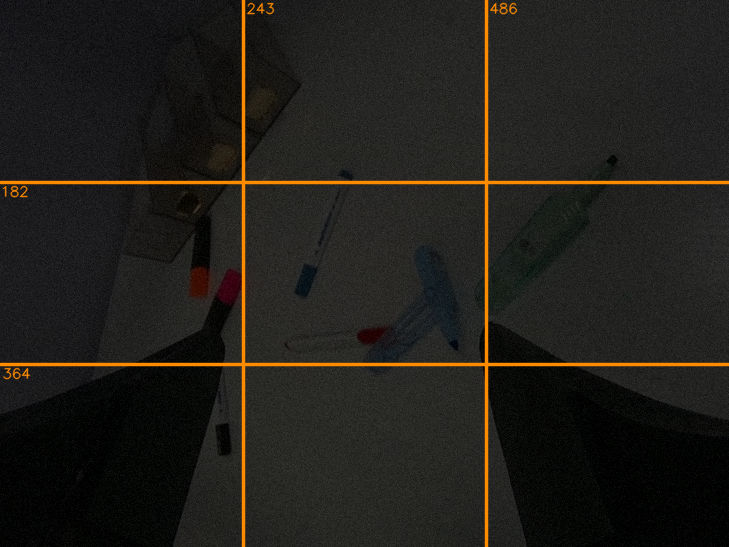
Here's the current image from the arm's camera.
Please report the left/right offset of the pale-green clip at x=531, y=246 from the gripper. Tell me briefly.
Roughly 10.4 cm right for the pale-green clip at x=531, y=246.

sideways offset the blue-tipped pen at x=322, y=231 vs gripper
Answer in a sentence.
That's 3.4 cm left.

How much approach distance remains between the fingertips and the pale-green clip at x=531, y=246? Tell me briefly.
Around 10.5 cm to go.

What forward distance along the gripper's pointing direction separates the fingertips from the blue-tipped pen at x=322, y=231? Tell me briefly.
About 21.5 cm, forward only.

